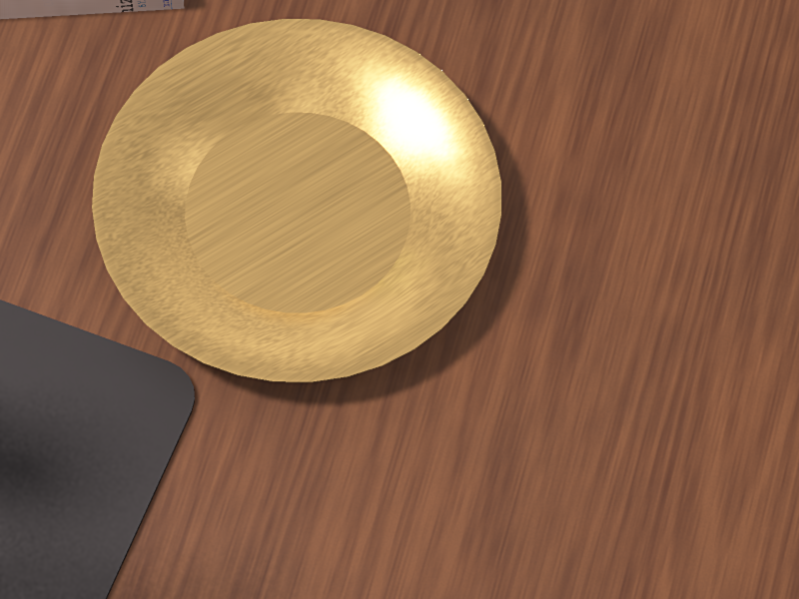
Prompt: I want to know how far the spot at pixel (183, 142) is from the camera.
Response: The distance from the camera to the spot at pixel (183, 142) is 0.968 meters.

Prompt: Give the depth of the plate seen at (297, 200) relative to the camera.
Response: The camera depth at the plate seen at (297, 200) is 0.964 meters.

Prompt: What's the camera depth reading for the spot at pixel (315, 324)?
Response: The distance between the lens and the spot at pixel (315, 324) is 0.939 meters.

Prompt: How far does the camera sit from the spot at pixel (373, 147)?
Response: The spot at pixel (373, 147) lies at roughly 0.974 meters from the camera.

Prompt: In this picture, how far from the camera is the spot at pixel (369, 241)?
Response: Judging by eye, the spot at pixel (369, 241) is 0.958 meters from the camera.

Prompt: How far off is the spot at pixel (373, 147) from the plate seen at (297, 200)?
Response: A straight line from the plate seen at (297, 200) to the spot at pixel (373, 147) would be 0.034 meters long.

